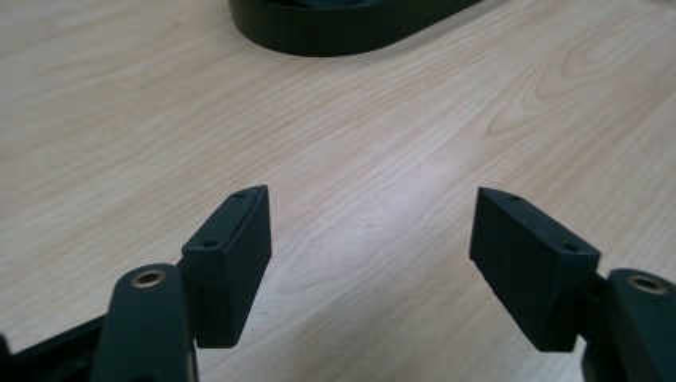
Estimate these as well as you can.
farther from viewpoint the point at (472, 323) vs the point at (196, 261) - The point at (472, 323)
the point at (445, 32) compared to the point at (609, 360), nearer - The point at (609, 360)
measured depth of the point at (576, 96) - 0.20 meters
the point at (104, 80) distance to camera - 0.22 meters
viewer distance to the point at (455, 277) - 0.13 meters
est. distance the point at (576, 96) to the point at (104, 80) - 0.28 meters
